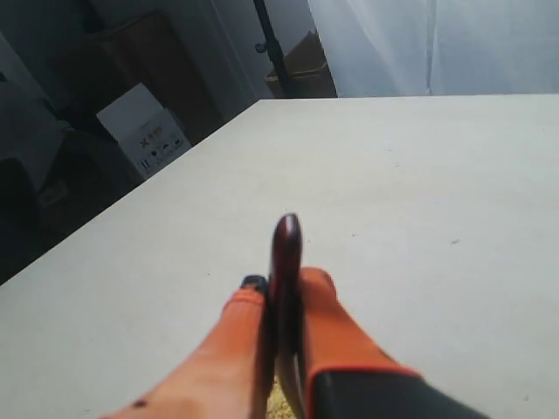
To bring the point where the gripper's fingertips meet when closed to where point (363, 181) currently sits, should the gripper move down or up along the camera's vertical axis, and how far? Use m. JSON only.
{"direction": "up", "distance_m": 0.045}

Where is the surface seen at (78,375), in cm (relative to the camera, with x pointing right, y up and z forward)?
(-16.8, -15.5, 36.6)

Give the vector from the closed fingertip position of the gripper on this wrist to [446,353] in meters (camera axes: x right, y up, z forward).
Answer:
(0.098, -0.062, 0.136)

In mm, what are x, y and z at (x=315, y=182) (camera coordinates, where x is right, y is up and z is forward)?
(42, 10, 478)

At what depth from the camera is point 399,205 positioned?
38.8 centimetres

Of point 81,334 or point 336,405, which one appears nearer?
point 336,405

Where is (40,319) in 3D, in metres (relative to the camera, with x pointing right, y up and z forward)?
(-0.253, -0.136, 0.462)

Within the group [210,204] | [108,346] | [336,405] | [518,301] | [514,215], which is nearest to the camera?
[336,405]

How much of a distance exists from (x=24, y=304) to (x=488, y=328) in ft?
1.611

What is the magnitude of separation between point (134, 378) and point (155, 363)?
18 millimetres

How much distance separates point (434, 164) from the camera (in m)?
0.420

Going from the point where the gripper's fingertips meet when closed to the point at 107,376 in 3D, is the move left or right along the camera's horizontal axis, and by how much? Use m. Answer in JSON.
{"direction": "left", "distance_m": 0.139}

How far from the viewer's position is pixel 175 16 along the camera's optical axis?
61.87 inches

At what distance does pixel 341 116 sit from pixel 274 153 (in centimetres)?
10.8

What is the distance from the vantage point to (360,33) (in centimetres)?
70.3

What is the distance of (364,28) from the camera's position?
0.694 metres

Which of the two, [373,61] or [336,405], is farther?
[373,61]

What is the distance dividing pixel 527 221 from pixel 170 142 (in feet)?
4.345

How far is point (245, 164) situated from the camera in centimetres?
58.9

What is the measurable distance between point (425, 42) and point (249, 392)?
67.2 cm

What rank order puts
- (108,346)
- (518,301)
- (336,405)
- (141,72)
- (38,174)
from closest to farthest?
(336,405), (518,301), (108,346), (38,174), (141,72)

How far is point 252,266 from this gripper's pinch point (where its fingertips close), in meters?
0.279

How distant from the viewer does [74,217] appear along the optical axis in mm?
1482

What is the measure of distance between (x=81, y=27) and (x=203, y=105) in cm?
81.6

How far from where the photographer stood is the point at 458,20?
0.602 metres

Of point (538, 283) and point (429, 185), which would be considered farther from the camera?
point (429, 185)

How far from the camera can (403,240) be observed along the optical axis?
349 millimetres
